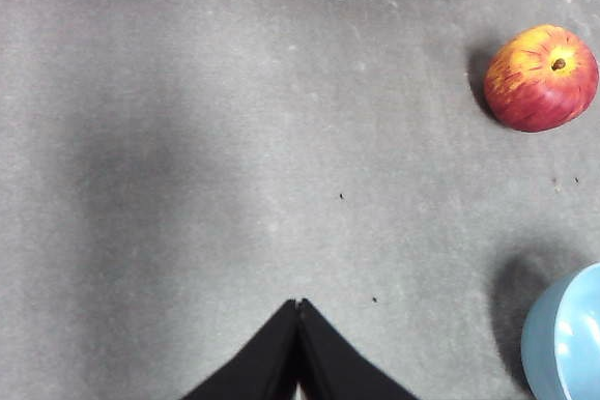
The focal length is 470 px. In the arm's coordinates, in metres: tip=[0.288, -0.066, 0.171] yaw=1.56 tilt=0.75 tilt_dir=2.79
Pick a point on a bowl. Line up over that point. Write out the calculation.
Bowl: pixel (579, 347)
Spot straight below the gripper: (217, 361)
Gap right in the image ≈ 0.259 m
Gap up in the image ≈ 0.012 m
Image right, in the arm's axes = (cos(yaw), sin(yaw)) = (cos(1.56), sin(1.56)) = (0.011, 1.000)
Image up, in the arm's axes = (-sin(yaw), cos(yaw)) = (-1.000, 0.011)
Move = gap right × image right + gap up × image up = 0.259 × (0.011, 1.000) + 0.012 × (-1.000, 0.011) = (-0.009, 0.259) m
Target = tip + move = (0.288, -0.066) + (-0.009, 0.259) = (0.279, 0.193) m
Length of the move = √((-0.009)² + 0.259²) = 0.259 m
Already lined up (within 0.02 m)? 0.259 ≥ 0.02, so no
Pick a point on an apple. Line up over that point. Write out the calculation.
Apple: pixel (540, 78)
Spot straight below the gripper: (217, 361)
Gap right in the image ≈ 0.210 m
Gap up in the image ≈ 0.191 m
Image right, in the arm's axes = (cos(yaw), sin(yaw)) = (cos(1.56), sin(1.56)) = (0.011, 1.000)
Image up, in the arm's axes = (-sin(yaw), cos(yaw)) = (-1.000, 0.011)
Move = gap right × image right + gap up × image up = 0.210 × (0.011, 1.000) + 0.191 × (-1.000, 0.011) = (-0.189, 0.212) m
Target = tip + move = (0.288, -0.066) + (-0.189, 0.212) = (0.099, 0.146) m
Length of the move = √((-0.189)² + 0.212²) = 0.284 m
Already lined up (within 0.02 m)? 0.284 ≥ 0.02, so no
